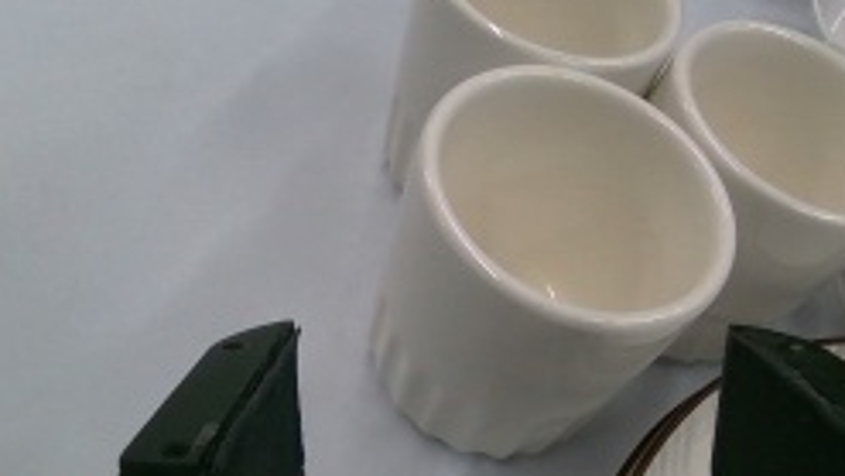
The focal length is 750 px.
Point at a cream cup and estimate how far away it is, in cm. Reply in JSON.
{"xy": [559, 265], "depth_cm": 19.2}
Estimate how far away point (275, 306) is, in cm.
18.9
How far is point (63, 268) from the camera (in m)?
0.180
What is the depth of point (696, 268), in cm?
14.3
